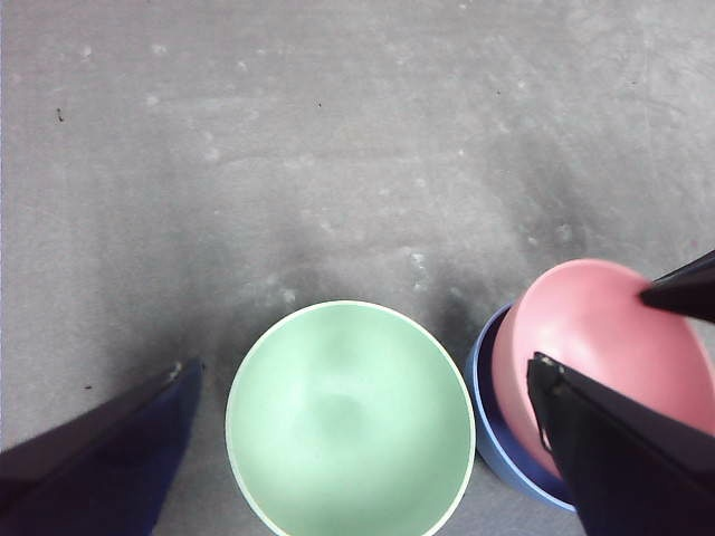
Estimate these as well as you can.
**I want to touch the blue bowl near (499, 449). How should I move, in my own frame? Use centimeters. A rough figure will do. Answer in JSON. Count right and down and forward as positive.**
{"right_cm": 8, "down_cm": 15, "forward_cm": 14}

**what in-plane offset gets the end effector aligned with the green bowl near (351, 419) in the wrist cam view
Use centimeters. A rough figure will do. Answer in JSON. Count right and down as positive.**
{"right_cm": -1, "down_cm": 16}

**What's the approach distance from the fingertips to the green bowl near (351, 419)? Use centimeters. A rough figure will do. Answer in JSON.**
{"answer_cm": 19}

